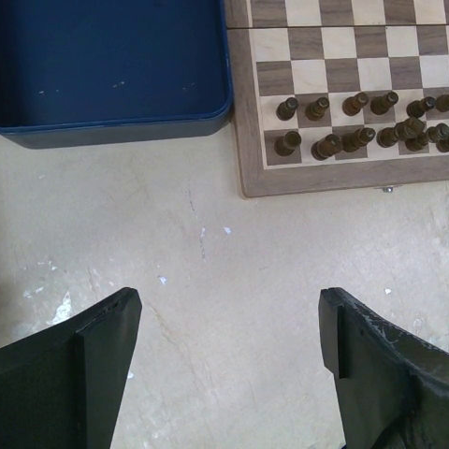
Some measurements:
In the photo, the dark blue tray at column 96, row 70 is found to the left of the gripper.
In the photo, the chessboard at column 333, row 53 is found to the right of the gripper.
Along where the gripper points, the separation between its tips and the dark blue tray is twenty-five centimetres.
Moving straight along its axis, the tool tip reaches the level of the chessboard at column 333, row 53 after twenty-seven centimetres.
